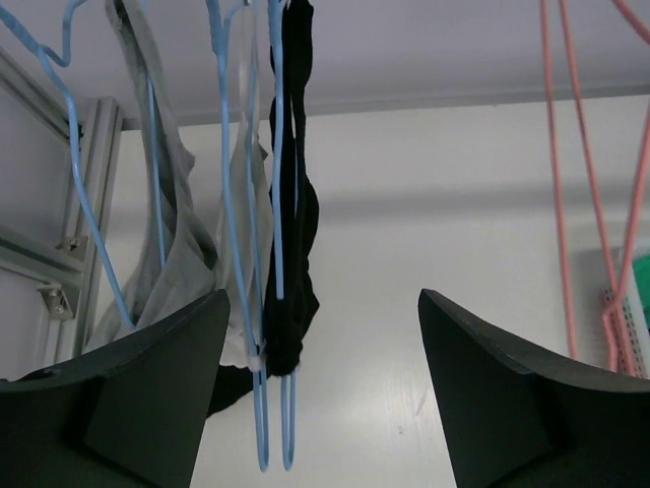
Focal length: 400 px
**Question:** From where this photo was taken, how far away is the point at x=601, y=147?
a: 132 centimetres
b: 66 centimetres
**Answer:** b: 66 centimetres

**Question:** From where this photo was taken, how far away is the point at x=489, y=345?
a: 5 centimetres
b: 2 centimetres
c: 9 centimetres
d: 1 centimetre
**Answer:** c: 9 centimetres

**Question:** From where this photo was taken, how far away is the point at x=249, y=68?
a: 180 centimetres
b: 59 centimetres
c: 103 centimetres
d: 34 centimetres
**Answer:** d: 34 centimetres

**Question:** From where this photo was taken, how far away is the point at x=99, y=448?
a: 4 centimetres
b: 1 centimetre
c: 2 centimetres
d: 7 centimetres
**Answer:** d: 7 centimetres

